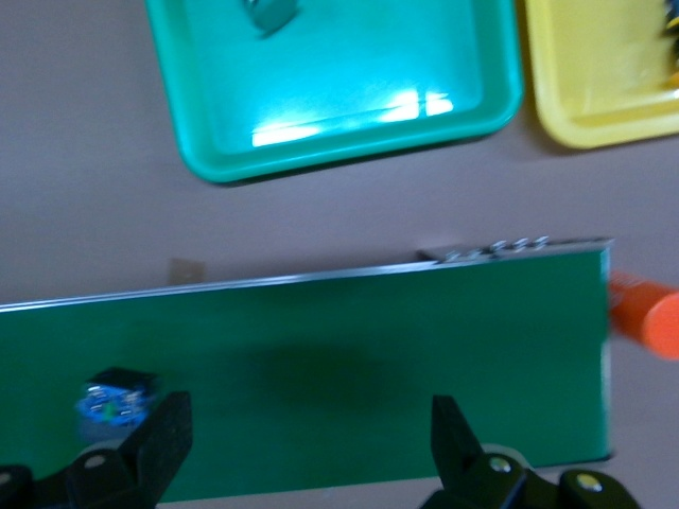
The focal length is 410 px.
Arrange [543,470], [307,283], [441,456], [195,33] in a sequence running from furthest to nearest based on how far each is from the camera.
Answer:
[195,33], [543,470], [307,283], [441,456]

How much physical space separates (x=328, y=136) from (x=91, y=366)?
0.763 feet

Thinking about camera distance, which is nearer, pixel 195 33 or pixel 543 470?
pixel 543 470

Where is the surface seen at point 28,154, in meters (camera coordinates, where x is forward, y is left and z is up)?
(0.322, 0.249, 0.081)

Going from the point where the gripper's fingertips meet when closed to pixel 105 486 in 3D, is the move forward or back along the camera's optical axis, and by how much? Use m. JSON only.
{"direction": "back", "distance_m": 0.067}

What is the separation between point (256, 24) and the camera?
0.969 feet

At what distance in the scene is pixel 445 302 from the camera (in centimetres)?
26.7

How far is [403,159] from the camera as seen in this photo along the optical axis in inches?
12.74

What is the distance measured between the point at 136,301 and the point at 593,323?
0.303 m

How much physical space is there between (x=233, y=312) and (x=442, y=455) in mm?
172

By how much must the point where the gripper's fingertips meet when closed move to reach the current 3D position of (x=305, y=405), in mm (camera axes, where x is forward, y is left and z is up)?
(111, 14, -41)

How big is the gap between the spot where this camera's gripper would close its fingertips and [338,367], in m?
0.109

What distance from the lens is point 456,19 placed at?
30.8 cm

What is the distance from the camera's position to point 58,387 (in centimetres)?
27.1

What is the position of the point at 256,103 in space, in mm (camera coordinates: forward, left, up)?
(317, 66, 118)

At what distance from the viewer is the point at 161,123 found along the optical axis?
12.57 inches

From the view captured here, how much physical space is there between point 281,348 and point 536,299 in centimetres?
17.0

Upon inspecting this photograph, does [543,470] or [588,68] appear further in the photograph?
[588,68]

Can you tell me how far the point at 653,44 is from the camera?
0.310 metres

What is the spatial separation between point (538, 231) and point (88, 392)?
0.344 metres

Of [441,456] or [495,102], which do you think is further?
[495,102]

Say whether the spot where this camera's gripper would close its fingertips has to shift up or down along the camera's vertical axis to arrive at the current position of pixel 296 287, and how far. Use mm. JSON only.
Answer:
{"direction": "up", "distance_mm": 39}

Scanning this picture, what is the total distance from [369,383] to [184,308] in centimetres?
13.2

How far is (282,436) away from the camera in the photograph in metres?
0.278

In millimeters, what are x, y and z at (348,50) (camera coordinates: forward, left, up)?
(311, -5, 157)

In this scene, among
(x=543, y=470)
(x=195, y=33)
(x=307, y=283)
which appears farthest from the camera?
(x=195, y=33)

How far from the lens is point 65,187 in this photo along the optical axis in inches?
12.82
